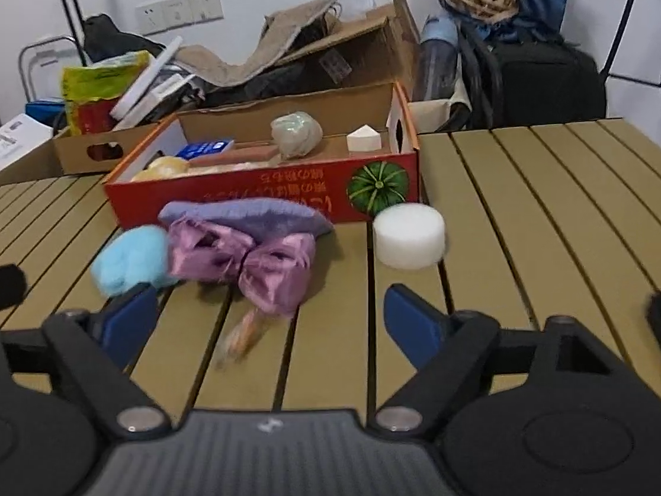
Is it true that the plush toy is anywhere but the right half of the image?
A: no B: yes
Answer:
B
In a horizontally flipped copy of this image, which side of the foam cylinder at 410,236 would the satin bow be on, right or left?
A: right B: left
Answer:
A
If the satin bow were pushed straight away from the plush toy, which way would it move from the camera's view, left or right?
A: left B: right
Answer:
B
